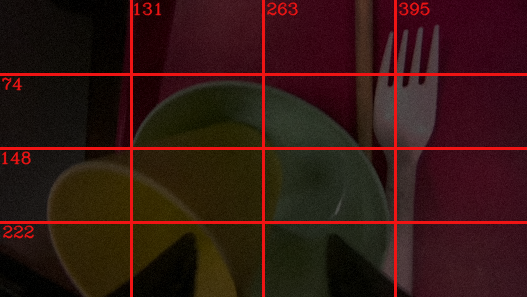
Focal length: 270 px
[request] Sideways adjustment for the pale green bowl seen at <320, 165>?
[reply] Maybe 1.3 inches right.
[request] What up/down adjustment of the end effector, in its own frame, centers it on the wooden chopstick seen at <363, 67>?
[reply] 2.1 inches up relative to the gripper axis.
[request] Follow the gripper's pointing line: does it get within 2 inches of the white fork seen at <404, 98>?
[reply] no
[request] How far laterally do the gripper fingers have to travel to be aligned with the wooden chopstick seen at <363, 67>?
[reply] It comes to 1.8 inches right.
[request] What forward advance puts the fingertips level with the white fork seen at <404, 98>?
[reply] Still 1.8 inches.
